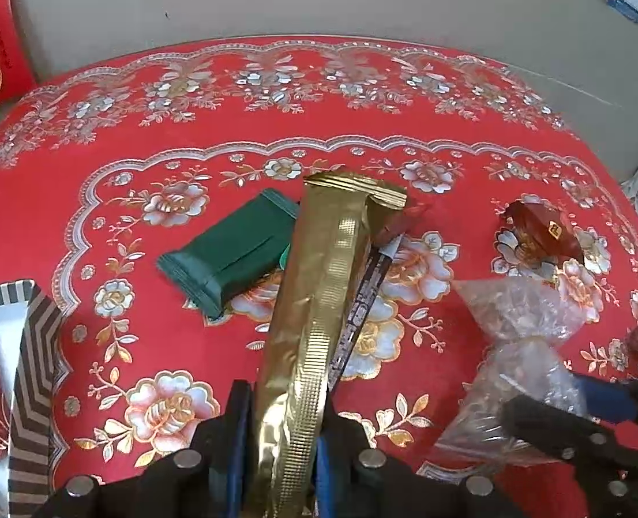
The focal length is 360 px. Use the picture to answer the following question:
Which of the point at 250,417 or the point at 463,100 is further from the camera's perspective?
the point at 463,100

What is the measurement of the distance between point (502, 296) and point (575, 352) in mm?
101

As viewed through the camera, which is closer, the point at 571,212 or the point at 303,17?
the point at 571,212

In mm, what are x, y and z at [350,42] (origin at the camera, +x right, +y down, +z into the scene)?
(57, -333, 472)

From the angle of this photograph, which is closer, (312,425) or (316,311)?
(312,425)

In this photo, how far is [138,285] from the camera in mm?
194

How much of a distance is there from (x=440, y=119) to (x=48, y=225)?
386 millimetres

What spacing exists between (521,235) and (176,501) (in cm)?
27.5

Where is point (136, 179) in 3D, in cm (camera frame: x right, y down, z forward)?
(-14.2, -6.7, 25.0)

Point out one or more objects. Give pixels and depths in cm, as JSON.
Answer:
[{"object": "black stick pack", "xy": [361, 318], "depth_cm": 19.2}, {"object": "green packet", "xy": [234, 257], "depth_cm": 20.0}, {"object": "striped box", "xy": [32, 364], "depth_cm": 13.0}, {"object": "long gold packet", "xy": [318, 341], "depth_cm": 10.4}, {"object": "round counter", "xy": [12, 248], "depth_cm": 20.1}]

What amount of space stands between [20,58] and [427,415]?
682mm

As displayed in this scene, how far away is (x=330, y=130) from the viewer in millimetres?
309

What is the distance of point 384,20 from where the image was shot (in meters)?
0.48

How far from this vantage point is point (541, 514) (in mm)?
134

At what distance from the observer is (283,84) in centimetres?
36.0

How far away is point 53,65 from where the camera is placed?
395mm

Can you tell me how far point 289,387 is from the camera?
93 mm

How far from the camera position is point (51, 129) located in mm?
301
